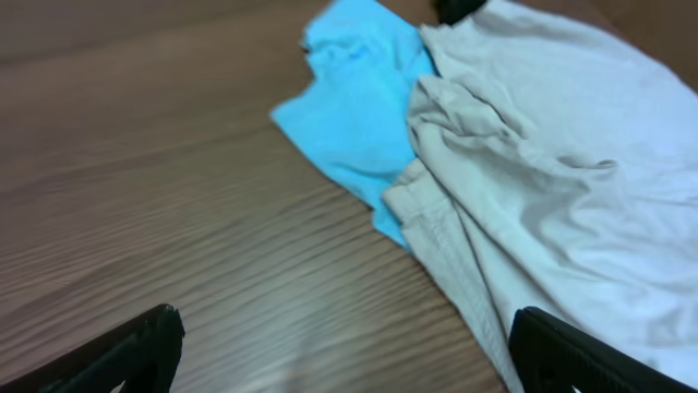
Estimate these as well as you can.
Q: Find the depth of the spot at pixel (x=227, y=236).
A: 30 cm.
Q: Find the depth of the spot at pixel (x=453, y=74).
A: 33 cm.
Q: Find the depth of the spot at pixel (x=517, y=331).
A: 9 cm.
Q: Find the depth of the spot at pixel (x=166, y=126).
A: 34 cm.
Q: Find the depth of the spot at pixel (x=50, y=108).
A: 34 cm.
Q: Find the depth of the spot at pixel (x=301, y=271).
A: 29 cm.
